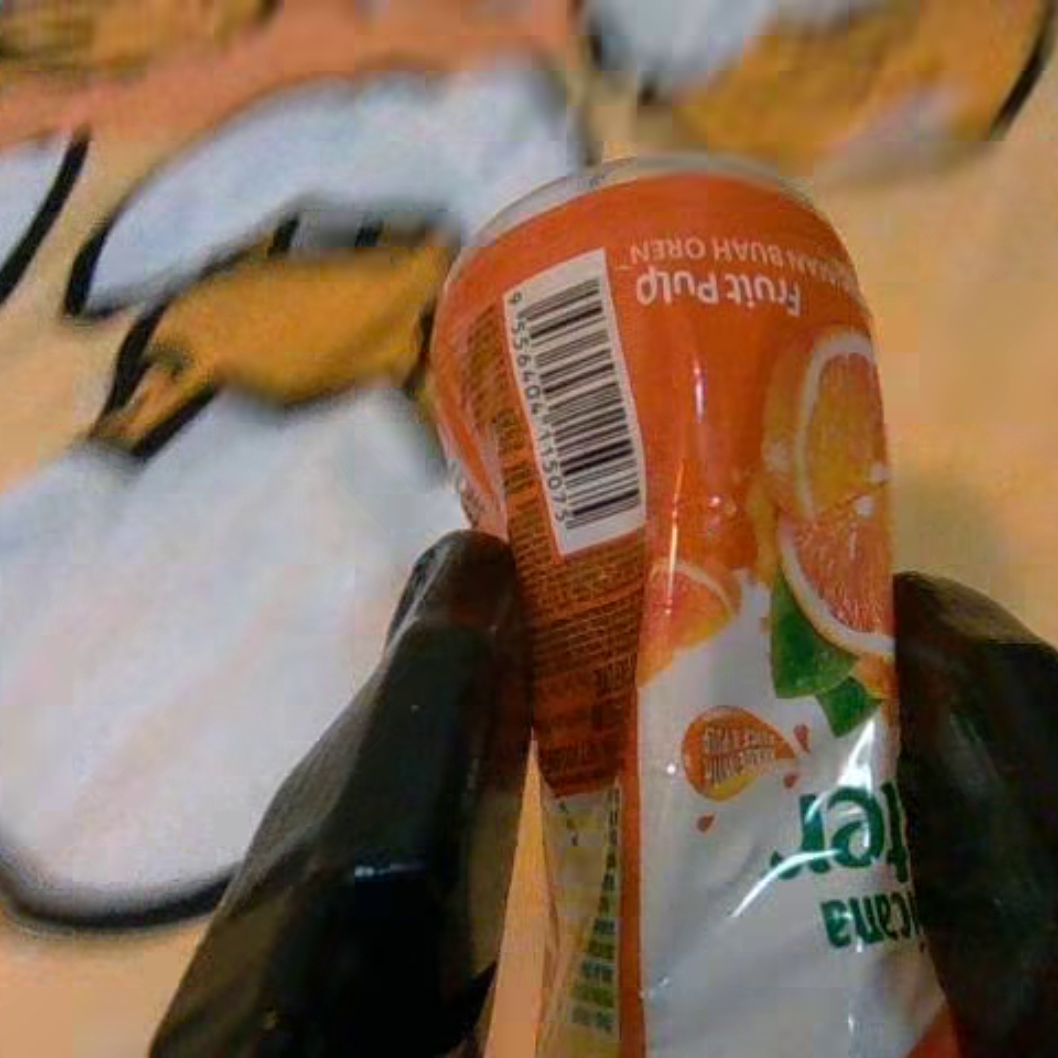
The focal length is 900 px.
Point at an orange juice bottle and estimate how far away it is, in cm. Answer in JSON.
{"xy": [660, 406], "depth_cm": 8.6}
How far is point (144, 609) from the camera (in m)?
0.156
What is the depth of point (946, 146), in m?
0.220
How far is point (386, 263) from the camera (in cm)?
21.2
